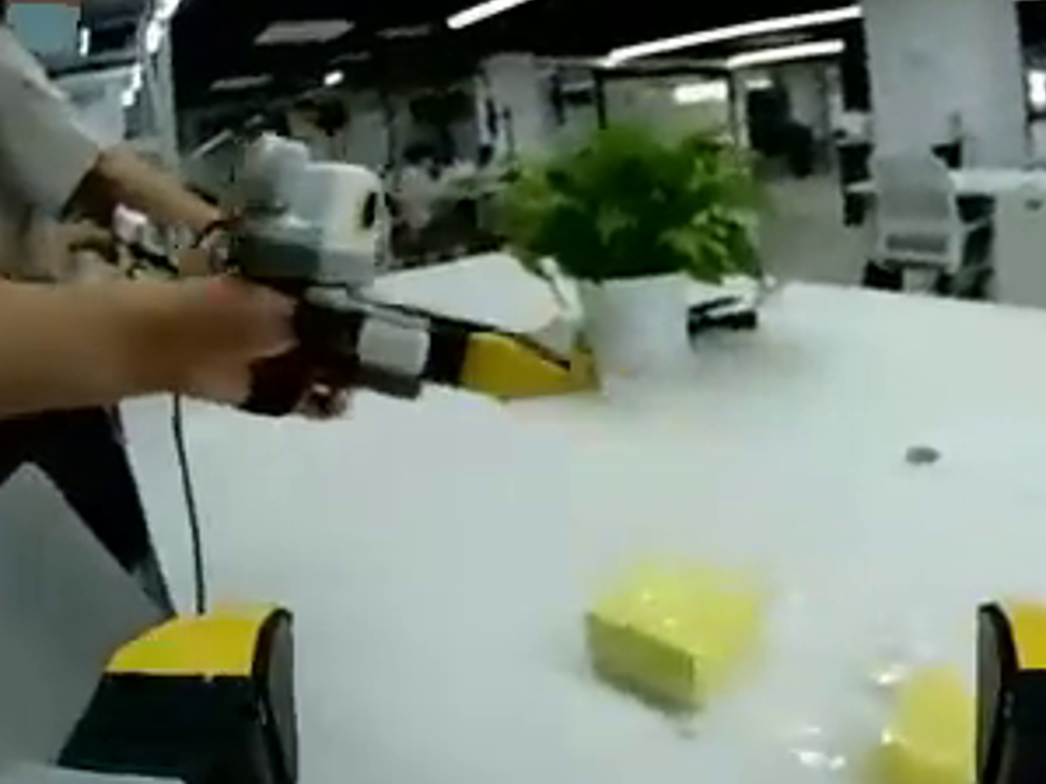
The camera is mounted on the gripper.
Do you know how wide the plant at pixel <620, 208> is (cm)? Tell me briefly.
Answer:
19.3 cm or so.
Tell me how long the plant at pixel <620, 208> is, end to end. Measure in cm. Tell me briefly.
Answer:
Around 34.4 cm long.
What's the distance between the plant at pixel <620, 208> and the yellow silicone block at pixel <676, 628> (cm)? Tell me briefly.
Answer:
They're about 59.9 cm apart.
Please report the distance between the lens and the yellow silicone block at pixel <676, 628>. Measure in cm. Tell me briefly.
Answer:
Its depth is about 38.3 cm.
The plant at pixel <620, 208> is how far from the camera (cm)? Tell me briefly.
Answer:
Around 90.5 cm.
